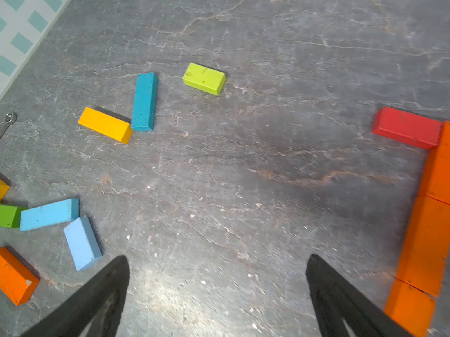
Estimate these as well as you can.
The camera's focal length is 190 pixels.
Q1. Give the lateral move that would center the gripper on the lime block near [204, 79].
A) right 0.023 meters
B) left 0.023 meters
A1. B) left 0.023 meters

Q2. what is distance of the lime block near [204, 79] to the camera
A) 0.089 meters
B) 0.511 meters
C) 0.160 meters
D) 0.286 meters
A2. D) 0.286 meters

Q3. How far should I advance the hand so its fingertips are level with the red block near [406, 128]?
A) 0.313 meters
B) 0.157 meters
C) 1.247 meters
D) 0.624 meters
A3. B) 0.157 meters

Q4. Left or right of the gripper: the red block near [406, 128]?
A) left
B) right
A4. B) right

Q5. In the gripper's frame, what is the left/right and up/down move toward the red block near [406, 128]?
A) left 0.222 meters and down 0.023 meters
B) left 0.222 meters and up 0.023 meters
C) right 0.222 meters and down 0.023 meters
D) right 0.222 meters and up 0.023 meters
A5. D) right 0.222 meters and up 0.023 meters

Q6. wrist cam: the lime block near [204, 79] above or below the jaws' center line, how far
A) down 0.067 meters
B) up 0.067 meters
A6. B) up 0.067 meters

